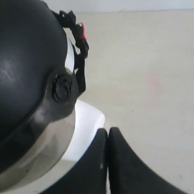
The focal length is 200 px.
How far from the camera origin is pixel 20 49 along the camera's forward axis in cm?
18.7

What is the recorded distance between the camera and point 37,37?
7.98 inches

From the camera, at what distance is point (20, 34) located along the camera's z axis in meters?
0.189

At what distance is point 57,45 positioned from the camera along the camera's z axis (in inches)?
8.88

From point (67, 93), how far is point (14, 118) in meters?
0.060

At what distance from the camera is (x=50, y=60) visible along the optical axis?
21.1 centimetres

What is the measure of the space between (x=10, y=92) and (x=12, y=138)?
1.68 inches

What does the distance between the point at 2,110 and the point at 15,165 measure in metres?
0.063

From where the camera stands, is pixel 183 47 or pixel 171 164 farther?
pixel 183 47

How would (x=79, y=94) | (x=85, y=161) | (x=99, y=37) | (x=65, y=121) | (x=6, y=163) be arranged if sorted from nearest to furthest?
(x=85, y=161) < (x=6, y=163) < (x=65, y=121) < (x=79, y=94) < (x=99, y=37)

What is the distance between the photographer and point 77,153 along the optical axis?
442 mm

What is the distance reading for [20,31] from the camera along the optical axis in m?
0.190

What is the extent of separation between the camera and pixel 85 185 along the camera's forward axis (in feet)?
0.212

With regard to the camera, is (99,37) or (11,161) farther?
(99,37)

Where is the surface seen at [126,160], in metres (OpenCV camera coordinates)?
(0.012, 0.025, 0.081)

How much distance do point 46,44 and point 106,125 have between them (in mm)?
338

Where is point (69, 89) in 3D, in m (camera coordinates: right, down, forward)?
(-0.031, -0.008, 0.225)

